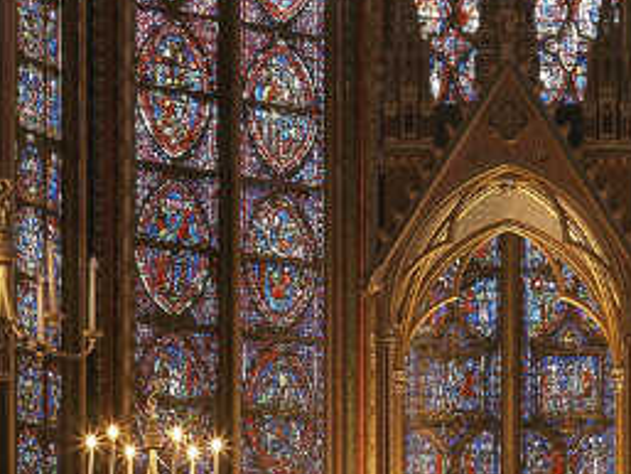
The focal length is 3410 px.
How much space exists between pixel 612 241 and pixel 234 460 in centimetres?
412

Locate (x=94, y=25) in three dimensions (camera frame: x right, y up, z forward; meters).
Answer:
(-2.06, 1.97, 31.93)

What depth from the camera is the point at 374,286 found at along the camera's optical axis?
3244 cm

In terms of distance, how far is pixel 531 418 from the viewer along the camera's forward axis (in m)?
32.9

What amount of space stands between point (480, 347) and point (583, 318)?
41.1 inches

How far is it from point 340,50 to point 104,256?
3.45m

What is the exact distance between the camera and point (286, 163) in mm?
33047

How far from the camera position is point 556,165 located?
1273 inches

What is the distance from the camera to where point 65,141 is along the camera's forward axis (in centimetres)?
3155

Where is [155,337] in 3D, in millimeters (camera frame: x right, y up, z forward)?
(-1488, -939, 31970)

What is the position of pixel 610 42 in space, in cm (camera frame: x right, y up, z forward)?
(283, 187, 3268)

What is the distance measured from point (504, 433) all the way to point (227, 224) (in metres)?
3.32

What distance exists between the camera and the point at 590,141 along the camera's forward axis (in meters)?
32.6

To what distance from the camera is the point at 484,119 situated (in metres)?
32.4

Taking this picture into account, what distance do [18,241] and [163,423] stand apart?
2.42 m

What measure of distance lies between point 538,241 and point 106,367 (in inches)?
170

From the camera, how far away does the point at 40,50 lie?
3130 cm

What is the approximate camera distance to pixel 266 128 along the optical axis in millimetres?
33048
